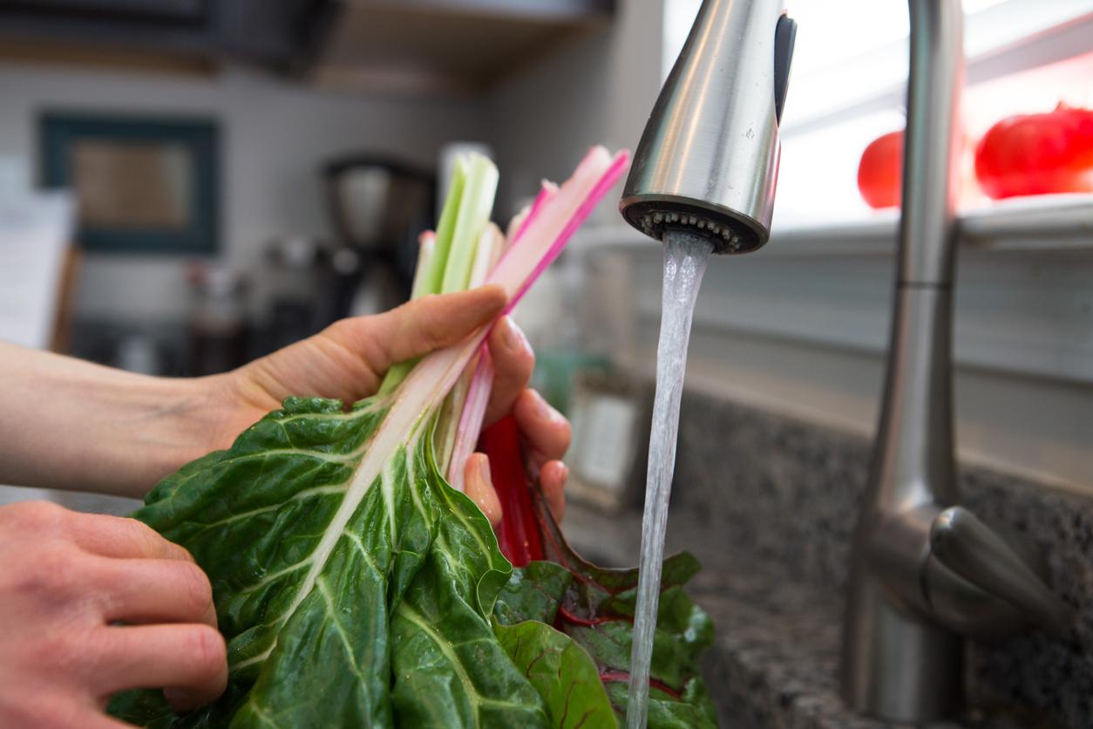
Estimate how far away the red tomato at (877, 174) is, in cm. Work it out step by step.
Edges: (885, 134), (881, 209)
Physical size: about 6.5 cm
Size in the image = sqrt((885 - 881)^2 + (209 - 134)^2) = 75 px
Focal length: about 970 px
Depth = focal length * physical size / size in the image = 970 * 6.5 / 75 = 84.1 cm
